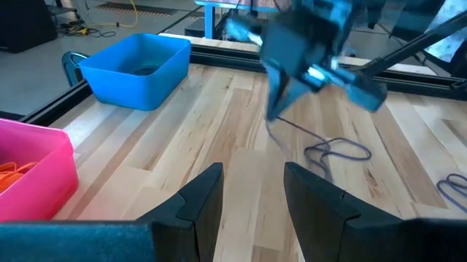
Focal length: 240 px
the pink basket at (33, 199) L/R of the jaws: left
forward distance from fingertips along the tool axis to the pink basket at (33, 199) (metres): 0.077
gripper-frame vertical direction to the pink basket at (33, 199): down
